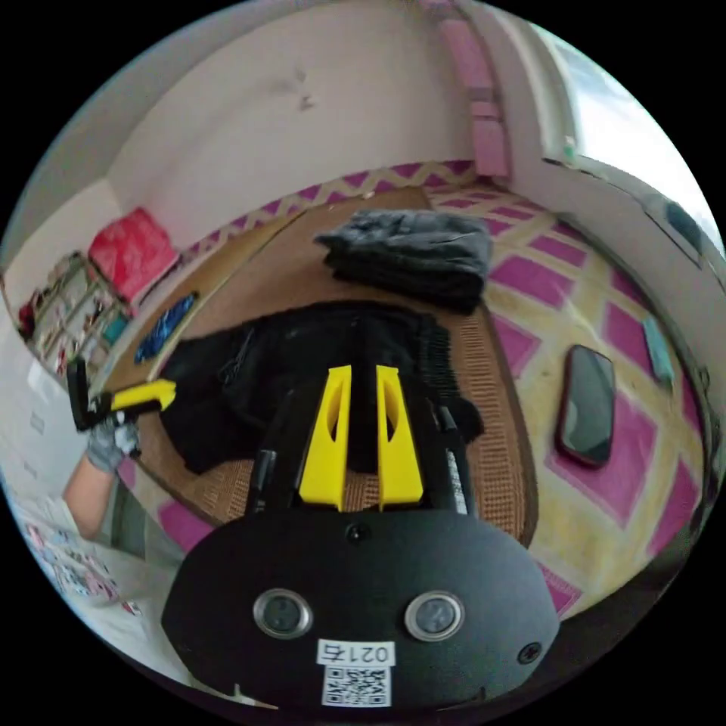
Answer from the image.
The distance between the lens and pixel (429, 352) is 33.2 cm.
The direct distance between pixel (330, 225) and pixel (404, 317) works out to 103.0 cm.
Along the camera's viewing axis, pixel (283, 221) is 148.6 cm out.
From the look of it, pixel (413, 283) is 40.8 cm from the camera.
Along the camera's viewing axis, pixel (352, 235) is 46.8 cm out.
Pixel (330, 225) sits 104.5 cm from the camera.
Pixel (404, 317) appears at a camera distance of 36.4 cm.
